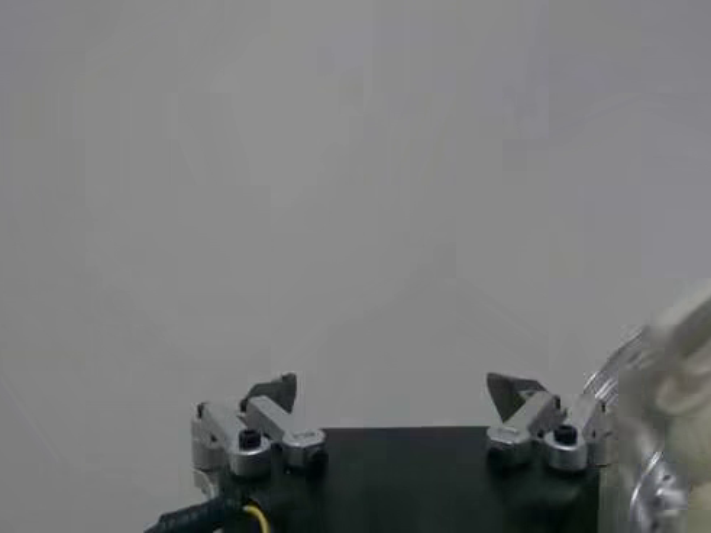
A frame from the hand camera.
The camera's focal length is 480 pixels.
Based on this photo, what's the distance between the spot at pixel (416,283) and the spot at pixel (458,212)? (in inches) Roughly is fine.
4
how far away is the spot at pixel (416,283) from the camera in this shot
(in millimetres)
579
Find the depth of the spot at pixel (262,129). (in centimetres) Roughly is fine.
59
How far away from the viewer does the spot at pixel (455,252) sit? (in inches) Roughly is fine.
23
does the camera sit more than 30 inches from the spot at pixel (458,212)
No.
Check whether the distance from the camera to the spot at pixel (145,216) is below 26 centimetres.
No.
